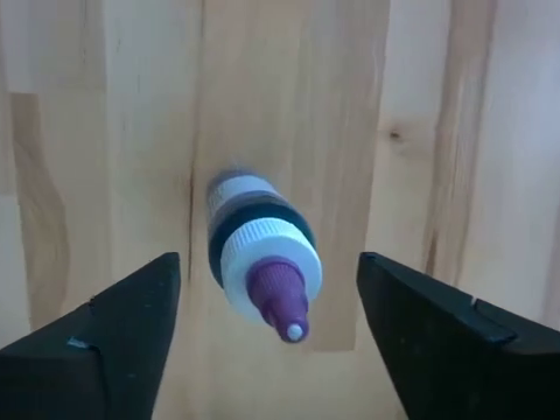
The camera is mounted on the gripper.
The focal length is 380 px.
Looking through the camera, the small purple-tipped dropper bottle at (259, 257) is about 9.8 cm away.
The photo places the spot at pixel (546, 235) at a depth of 23.4 cm.
The spot at pixel (291, 358) has a depth from the camera of 21.9 cm.
Measured from the camera, the spot at pixel (245, 61) is 17.8 cm away.
Looking through the camera, the spot at pixel (149, 174) is about 18.0 cm away.
The spot at pixel (1, 172) has a depth from the camera of 16.5 cm.
The straight-line distance between the spot at pixel (1, 172) and the small purple-tipped dropper bottle at (259, 257) is 14.5 cm.
